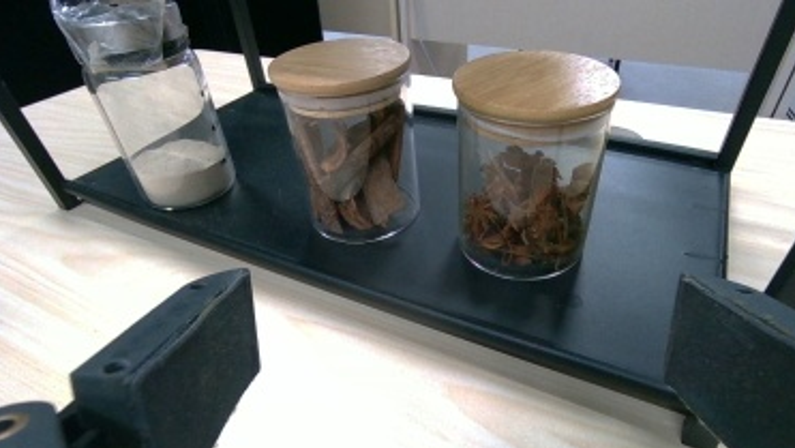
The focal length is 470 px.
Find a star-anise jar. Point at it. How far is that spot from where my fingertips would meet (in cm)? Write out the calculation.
Where the fingertips would meet: at (451, 293), depth ~ 11.2 cm
Star-anise jar: at (536, 97), depth ~ 17.8 cm
Ahead = object depth - fingertip depth = 17.8 - 11.2 = 6.6 cm
Right of the fingertips ~ 3.8 cm
Down from the fingertips ~ -7.1 cm
Distance = sqrt(ahead**2 + right**2 + down**2) = sqrt(6.6**2 + 3.8**2 + (-7.1)**2) = 10.4 cm
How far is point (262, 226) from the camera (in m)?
0.273
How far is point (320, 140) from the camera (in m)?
0.219
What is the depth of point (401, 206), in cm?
25.2
